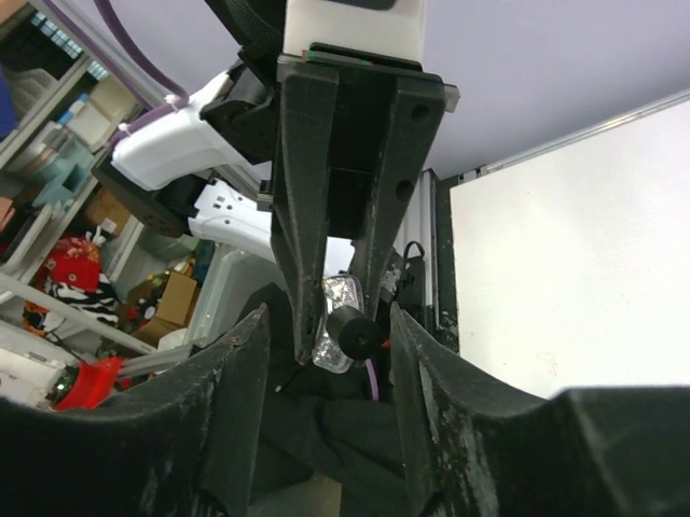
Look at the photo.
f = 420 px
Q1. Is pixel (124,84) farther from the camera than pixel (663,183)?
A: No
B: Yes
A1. B: Yes

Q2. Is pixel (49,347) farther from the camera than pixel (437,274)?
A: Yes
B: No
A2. A: Yes

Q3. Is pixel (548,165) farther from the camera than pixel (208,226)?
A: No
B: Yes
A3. B: Yes

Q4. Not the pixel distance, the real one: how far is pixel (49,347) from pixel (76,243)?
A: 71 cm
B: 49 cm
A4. B: 49 cm

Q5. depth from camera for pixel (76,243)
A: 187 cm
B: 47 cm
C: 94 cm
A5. A: 187 cm

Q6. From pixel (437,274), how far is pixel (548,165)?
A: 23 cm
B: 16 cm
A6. A: 23 cm

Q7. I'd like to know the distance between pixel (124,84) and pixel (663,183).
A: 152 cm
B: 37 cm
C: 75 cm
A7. C: 75 cm

